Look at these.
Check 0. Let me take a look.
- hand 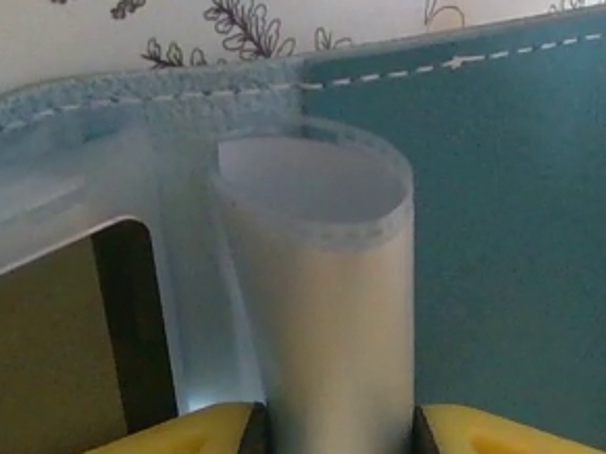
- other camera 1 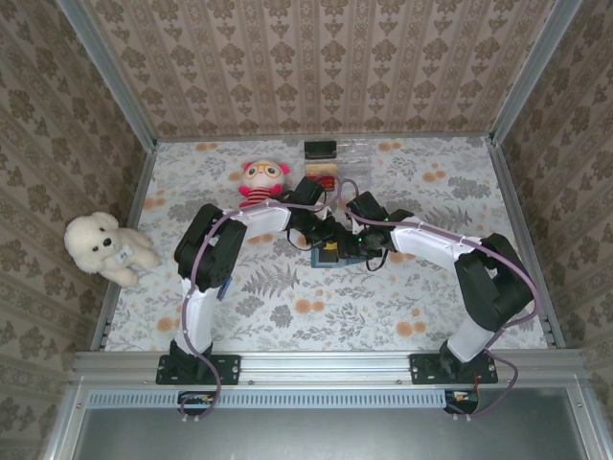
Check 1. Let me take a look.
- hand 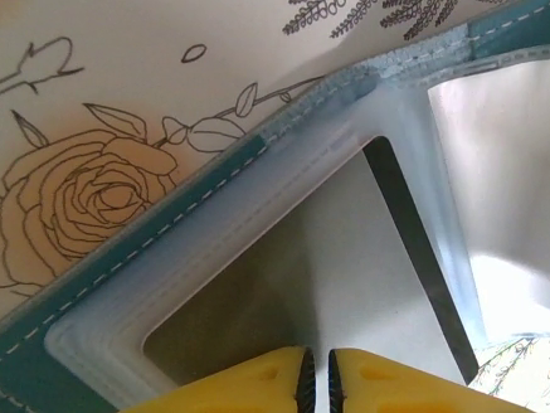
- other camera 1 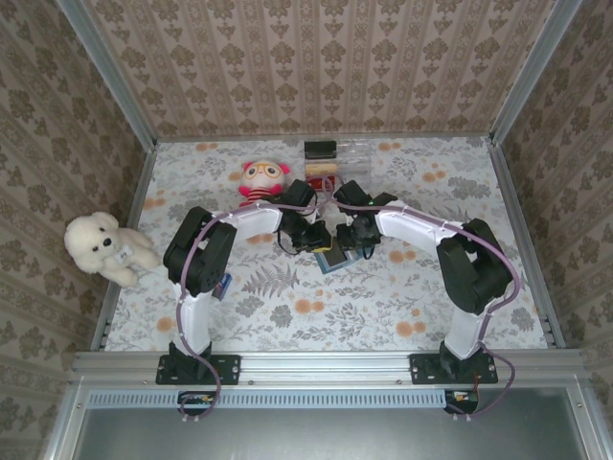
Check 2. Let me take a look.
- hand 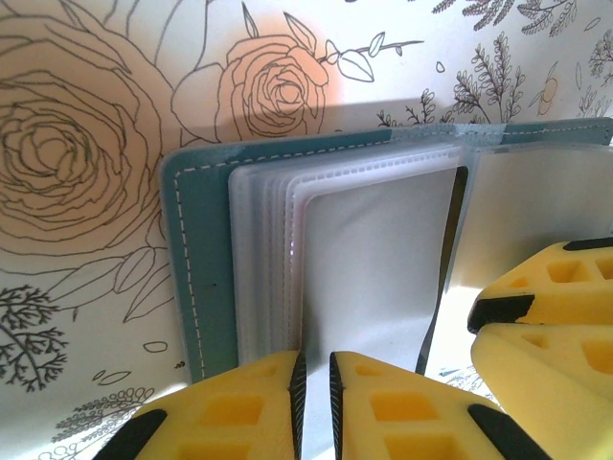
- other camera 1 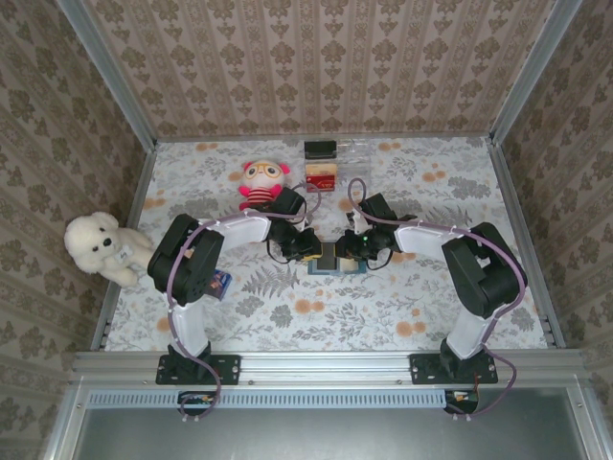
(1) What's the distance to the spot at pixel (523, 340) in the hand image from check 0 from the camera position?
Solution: 115 mm
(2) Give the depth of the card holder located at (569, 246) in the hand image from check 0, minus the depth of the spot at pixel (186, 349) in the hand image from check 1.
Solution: 27 mm
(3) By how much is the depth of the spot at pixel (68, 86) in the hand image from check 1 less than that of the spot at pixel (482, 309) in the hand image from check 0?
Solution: 40 mm
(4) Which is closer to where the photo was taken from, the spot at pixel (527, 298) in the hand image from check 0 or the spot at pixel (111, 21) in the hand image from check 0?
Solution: the spot at pixel (111, 21) in the hand image from check 0
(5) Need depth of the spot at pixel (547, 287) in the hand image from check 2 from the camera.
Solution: 110 mm
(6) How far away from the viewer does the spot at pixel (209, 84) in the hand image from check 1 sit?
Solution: 79 mm
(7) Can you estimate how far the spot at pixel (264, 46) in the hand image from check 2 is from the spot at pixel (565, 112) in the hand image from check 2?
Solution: 145 mm
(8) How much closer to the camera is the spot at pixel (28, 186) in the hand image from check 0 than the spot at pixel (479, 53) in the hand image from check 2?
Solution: 33 mm
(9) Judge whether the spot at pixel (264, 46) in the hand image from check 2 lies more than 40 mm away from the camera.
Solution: yes
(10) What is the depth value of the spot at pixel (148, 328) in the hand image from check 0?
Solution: 91 mm
